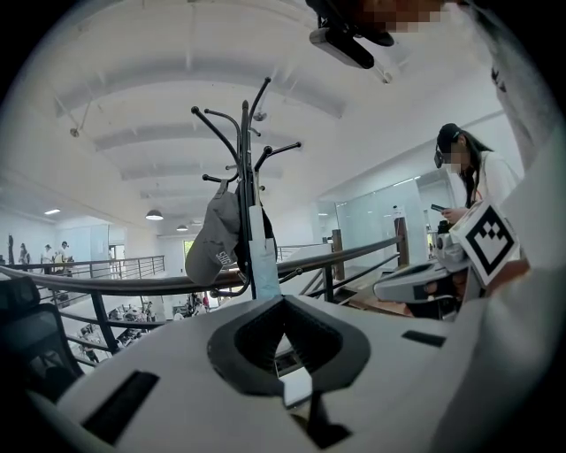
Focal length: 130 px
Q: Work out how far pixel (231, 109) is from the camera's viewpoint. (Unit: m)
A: About 2.063 m.
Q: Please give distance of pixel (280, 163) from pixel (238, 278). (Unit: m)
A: About 4.193 m.
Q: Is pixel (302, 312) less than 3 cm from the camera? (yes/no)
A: No.
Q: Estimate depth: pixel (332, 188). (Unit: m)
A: About 2.751 m.
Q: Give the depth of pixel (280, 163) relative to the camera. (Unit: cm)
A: About 408.5 cm.
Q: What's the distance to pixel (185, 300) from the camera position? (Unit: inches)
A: About 221.2 in.
